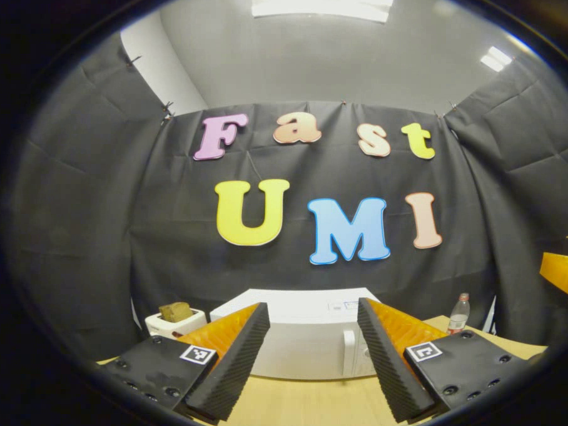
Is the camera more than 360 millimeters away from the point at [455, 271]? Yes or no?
yes
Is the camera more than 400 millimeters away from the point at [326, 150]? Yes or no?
yes
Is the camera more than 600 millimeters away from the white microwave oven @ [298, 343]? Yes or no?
no
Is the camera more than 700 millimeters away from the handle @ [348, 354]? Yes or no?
no
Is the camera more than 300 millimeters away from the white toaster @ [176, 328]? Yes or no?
yes
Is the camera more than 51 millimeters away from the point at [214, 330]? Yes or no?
yes
